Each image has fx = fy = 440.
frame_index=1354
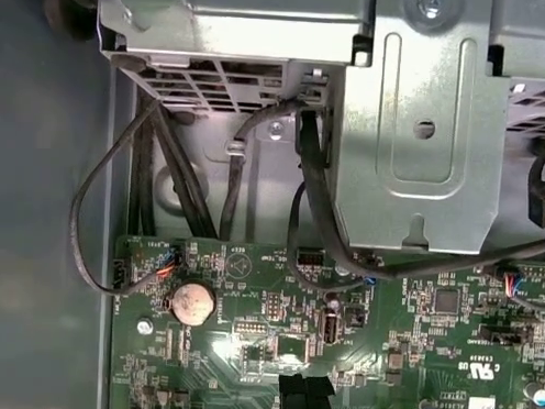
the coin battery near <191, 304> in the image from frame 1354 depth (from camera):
20.4 cm
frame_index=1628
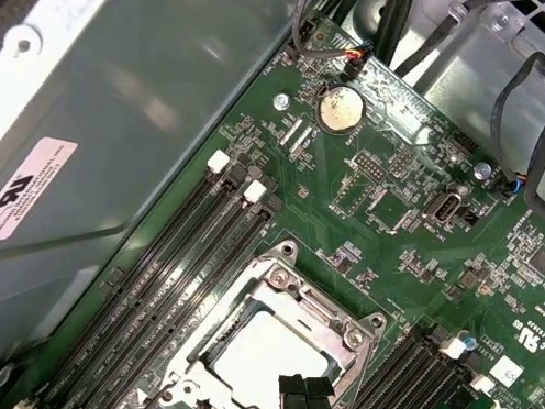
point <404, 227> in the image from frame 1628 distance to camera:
20.7 cm
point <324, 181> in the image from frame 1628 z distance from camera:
20.7 cm
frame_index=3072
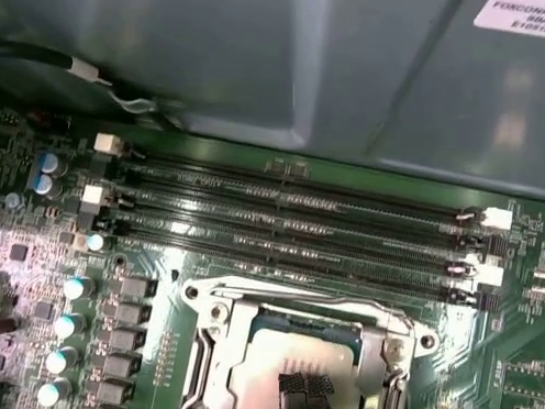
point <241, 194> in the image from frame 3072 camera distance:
17.6 cm
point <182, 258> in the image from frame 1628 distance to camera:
20.7 cm
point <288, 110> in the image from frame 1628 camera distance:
20.6 cm
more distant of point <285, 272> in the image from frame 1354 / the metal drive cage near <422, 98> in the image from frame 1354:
point <285, 272> in the image from frame 1354
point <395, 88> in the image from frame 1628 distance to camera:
20.5 cm
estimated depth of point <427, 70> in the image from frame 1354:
12.6 cm
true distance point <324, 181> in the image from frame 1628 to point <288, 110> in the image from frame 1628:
3.8 cm
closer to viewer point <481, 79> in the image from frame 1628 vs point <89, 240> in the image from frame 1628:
point <89, 240> in the image from frame 1628
